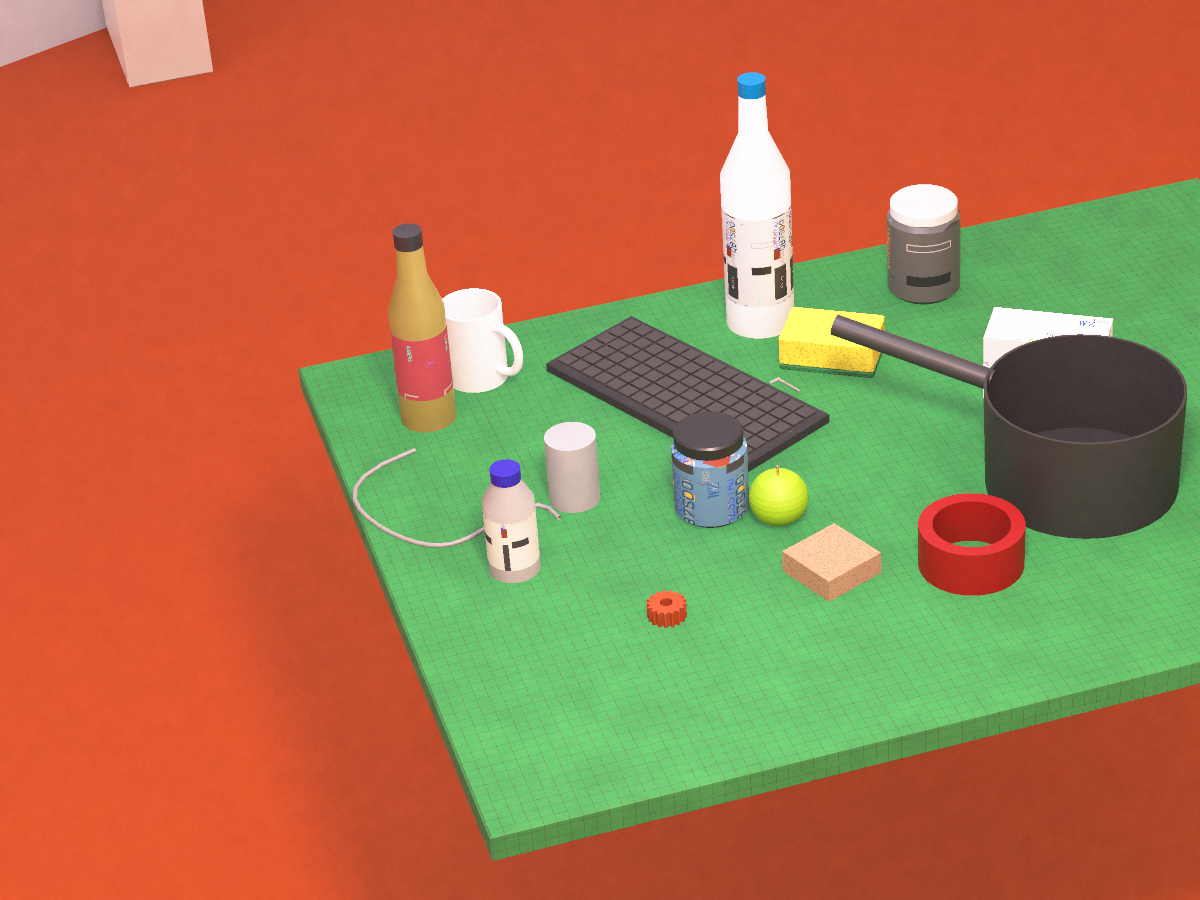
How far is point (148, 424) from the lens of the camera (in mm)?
4276

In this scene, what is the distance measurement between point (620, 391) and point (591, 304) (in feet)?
4.557

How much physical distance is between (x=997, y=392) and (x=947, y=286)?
1.034 ft

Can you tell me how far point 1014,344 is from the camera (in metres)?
3.023

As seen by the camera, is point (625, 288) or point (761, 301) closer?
point (761, 301)

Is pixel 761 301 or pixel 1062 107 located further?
pixel 1062 107

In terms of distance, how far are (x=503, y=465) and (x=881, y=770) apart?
921 millimetres

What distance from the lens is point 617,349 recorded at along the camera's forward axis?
10.396 ft

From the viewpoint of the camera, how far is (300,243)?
184.73 inches

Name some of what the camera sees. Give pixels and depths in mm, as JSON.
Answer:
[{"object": "cylinder", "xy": [572, 467], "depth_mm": 2916}, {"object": "pot", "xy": [1071, 408], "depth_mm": 2997}]

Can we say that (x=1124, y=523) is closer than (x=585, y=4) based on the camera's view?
Yes

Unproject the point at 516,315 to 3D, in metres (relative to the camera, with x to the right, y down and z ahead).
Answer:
(-0.129, -0.208, 4.464)

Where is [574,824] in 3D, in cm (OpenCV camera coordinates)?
(-2.3, 33.3, 256.9)

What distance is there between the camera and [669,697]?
106.00 inches

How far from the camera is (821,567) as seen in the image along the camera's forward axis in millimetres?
2801

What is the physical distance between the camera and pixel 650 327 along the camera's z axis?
3.207 meters

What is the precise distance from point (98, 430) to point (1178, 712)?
5.414 ft

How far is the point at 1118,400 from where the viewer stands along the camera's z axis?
297.6 cm
